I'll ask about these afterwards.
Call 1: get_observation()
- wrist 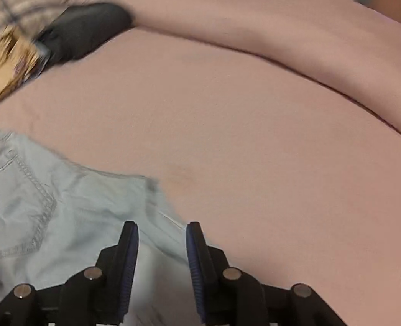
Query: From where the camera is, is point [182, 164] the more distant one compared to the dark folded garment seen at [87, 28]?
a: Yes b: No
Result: b
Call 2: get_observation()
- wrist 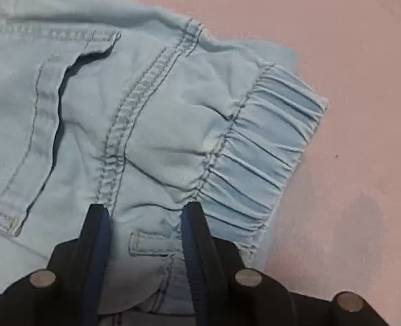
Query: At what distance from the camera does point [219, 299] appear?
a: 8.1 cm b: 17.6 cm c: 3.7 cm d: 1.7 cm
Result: a
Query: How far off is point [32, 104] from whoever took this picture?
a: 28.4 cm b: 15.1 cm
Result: b
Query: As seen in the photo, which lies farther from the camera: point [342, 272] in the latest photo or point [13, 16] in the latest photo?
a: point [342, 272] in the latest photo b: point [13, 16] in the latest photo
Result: a
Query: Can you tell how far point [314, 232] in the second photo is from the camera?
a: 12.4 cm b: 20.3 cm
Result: b
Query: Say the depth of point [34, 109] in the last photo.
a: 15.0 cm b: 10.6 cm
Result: a
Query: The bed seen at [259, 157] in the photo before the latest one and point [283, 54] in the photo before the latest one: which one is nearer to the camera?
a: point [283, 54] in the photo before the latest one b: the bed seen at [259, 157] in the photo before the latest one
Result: b
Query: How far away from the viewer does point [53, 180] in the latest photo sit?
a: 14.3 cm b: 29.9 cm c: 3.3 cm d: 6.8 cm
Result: a
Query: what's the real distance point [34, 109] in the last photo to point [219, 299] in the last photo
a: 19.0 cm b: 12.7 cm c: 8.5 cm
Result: b
